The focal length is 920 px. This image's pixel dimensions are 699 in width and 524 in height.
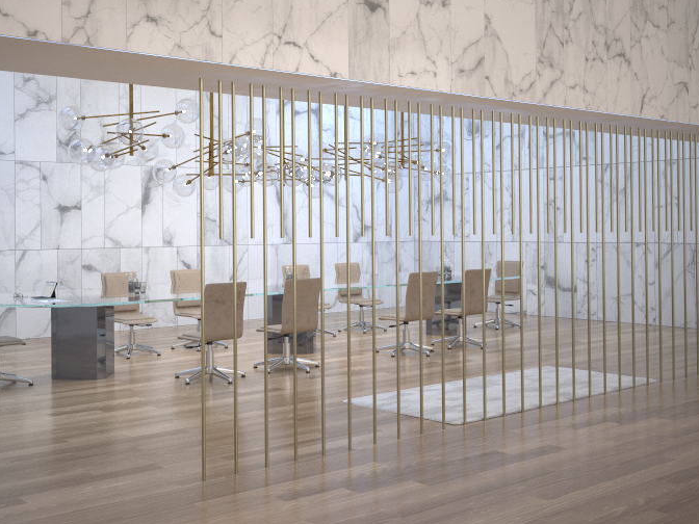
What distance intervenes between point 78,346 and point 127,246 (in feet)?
15.2

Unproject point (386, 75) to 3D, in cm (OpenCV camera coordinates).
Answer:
(25, -126, 622)

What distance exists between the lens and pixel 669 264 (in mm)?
14150

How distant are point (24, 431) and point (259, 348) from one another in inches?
195

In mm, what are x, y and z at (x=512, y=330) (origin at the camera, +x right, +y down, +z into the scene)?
(2381, 994, 13760)

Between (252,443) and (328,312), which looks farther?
(328,312)

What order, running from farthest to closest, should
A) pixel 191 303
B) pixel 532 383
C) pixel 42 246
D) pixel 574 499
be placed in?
pixel 42 246
pixel 191 303
pixel 532 383
pixel 574 499

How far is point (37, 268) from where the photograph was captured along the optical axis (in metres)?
12.8

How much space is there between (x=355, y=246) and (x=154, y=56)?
39.3 feet

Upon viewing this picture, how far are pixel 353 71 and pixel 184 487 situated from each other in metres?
2.82

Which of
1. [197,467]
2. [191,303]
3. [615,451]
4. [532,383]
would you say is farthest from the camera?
[191,303]

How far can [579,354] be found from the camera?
11.2 m

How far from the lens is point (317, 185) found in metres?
10.7

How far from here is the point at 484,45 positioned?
6.89 meters

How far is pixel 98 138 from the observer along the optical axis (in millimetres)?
13414

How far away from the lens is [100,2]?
15.7 feet

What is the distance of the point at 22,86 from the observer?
41.3ft

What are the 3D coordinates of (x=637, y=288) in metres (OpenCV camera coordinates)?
(4.43, 0.40, 14.55)

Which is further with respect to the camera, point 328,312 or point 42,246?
point 328,312

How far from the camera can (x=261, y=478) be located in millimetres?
5678

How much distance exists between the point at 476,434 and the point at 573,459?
0.90 metres

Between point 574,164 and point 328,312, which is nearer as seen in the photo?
point 574,164

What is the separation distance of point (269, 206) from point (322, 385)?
9.59 metres
